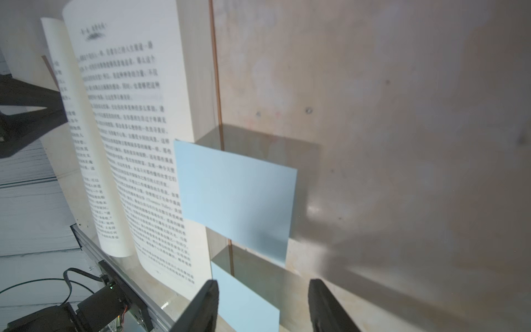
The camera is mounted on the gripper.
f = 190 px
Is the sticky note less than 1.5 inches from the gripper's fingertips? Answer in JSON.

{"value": false}

